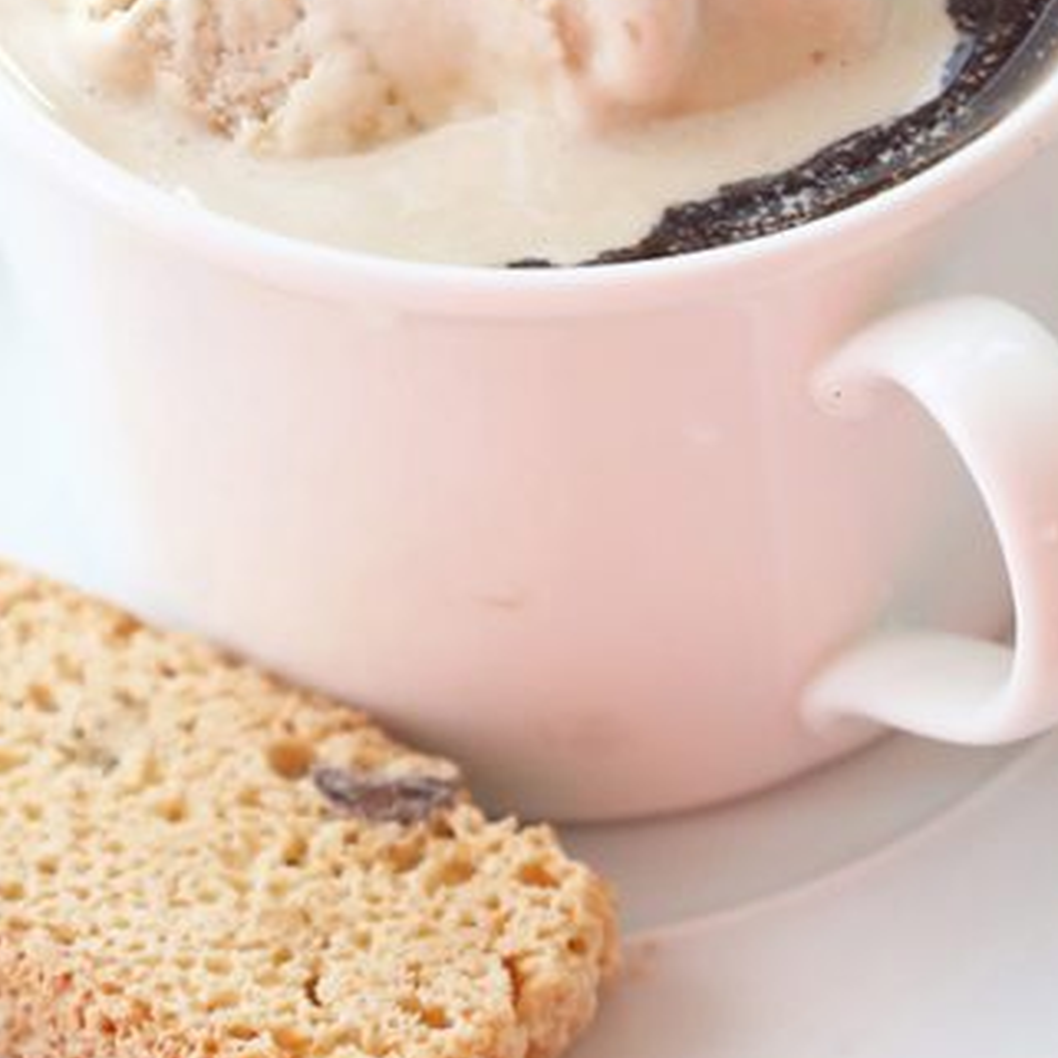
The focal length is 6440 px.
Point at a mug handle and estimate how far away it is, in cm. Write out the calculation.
Position in the image: (1029, 512)
Edges: (993, 301), (1010, 743)
Size in pixels = sqrt((1010 - 993)**2 + (743 - 301)**2) = 442 px
True size ~ 2.8 cm
Depth = focal length * true size / size in pixels = 6440 * 2.8 / 442 = 40.8 cm
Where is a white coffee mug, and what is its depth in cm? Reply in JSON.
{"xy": [624, 400], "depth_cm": 40.7}
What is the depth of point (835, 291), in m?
0.406
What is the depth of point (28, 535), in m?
0.452
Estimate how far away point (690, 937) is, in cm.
42.4
